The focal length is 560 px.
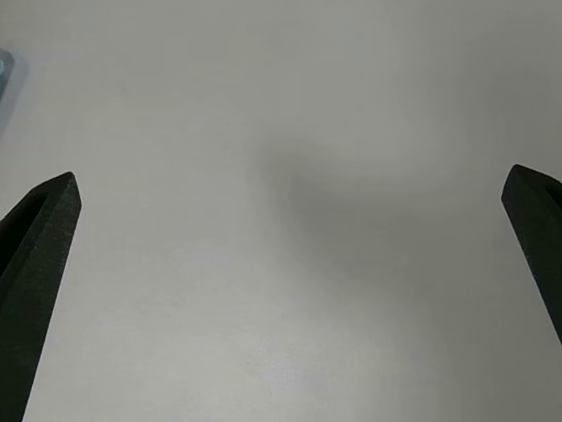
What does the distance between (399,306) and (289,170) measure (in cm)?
7.7

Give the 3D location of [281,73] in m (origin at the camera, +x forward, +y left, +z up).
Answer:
(0.261, 0.000, 0.064)

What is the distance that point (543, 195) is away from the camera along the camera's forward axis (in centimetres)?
11.0

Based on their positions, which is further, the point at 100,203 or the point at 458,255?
the point at 100,203

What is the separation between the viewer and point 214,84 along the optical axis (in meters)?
0.265

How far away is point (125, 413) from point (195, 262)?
0.254ft

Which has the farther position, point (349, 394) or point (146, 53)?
point (146, 53)

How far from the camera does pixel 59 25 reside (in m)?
0.278

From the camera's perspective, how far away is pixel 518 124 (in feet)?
0.807

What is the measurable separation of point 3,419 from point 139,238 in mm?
181

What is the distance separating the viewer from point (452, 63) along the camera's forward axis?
252 mm

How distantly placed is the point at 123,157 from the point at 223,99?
0.056 meters

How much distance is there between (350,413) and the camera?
0.242 metres

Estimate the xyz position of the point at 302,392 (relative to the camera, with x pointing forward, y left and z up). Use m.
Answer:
(0.246, -0.009, -0.080)

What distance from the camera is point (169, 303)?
0.843ft

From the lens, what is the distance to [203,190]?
0.260 m

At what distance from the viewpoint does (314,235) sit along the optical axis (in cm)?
25.2

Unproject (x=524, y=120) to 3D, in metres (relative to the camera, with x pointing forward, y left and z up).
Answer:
(0.246, -0.105, 0.039)

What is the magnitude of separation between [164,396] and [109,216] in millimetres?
89

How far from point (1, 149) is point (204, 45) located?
0.383ft
